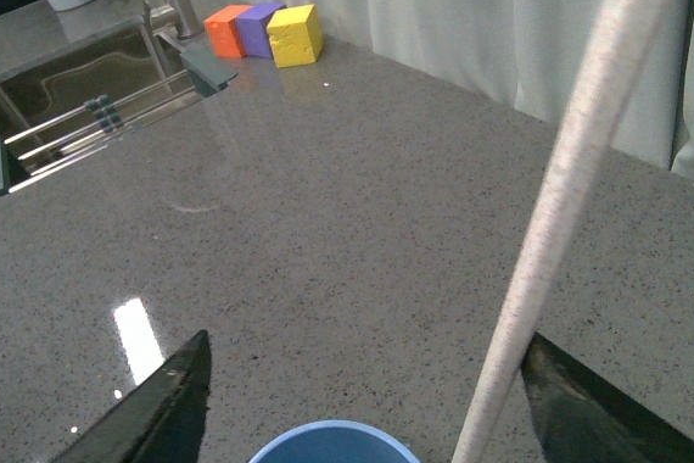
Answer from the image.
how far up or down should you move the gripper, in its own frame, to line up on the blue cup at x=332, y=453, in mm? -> 107 millimeters down
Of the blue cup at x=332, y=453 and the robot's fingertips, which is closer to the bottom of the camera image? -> the blue cup at x=332, y=453
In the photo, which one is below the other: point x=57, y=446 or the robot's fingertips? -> point x=57, y=446
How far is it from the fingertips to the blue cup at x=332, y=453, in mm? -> 118 millimeters
